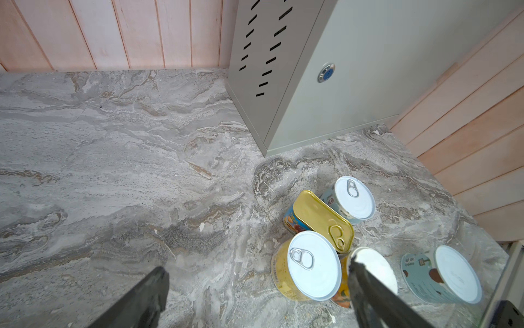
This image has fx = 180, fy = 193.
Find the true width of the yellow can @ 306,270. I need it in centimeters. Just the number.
9.2
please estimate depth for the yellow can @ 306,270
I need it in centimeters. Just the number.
22.7
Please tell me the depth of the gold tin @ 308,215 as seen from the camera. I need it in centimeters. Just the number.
28.1
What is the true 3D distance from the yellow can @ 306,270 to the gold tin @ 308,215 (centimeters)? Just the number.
7.6
